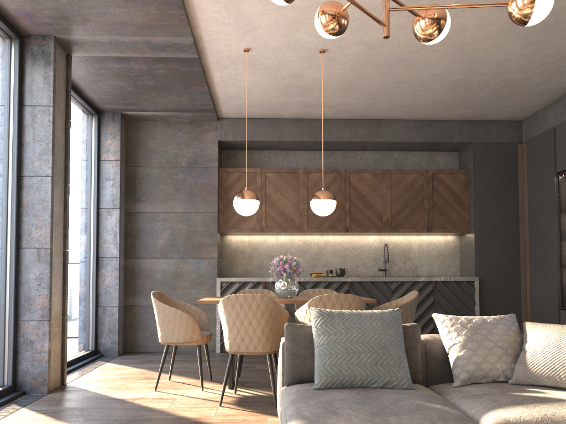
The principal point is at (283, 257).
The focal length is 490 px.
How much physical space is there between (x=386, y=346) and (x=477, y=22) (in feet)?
9.84

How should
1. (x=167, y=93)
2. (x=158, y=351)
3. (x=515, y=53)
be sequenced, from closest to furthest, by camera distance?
(x=515, y=53) → (x=167, y=93) → (x=158, y=351)

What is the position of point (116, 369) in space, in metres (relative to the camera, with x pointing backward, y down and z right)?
(-5.11, 1.18, -1.74)

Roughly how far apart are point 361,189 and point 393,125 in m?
0.94

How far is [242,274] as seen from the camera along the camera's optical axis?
682 cm

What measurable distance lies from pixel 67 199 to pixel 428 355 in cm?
337

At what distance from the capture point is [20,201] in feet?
13.3

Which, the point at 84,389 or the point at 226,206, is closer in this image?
the point at 84,389

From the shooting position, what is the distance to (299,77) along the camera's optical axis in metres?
5.12

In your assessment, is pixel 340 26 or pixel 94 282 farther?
pixel 94 282

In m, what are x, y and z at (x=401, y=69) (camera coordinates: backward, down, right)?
(-4.93, -1.89, 1.19)

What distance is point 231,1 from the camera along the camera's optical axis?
371 cm

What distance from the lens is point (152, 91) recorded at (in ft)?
17.7

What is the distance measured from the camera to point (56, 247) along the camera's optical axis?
4.24m

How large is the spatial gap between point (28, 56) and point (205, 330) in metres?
2.80

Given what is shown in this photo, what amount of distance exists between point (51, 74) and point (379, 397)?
3.73 meters

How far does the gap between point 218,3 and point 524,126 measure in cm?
467

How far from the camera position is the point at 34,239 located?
13.3 feet

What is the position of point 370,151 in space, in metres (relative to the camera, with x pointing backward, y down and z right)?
(-6.96, -1.50, 1.24)

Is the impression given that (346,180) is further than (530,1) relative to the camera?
Yes

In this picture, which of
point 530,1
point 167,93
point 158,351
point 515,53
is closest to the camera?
point 530,1

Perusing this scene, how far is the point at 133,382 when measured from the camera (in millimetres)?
4434

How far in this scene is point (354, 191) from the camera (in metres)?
6.58
